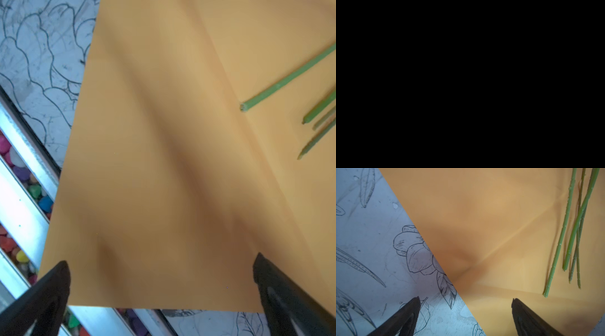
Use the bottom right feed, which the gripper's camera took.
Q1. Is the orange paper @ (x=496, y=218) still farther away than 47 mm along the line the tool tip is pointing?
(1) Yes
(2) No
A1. 1

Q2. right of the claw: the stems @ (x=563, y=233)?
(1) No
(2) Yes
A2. 2

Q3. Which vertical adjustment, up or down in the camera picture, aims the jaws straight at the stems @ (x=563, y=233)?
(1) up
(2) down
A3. 1

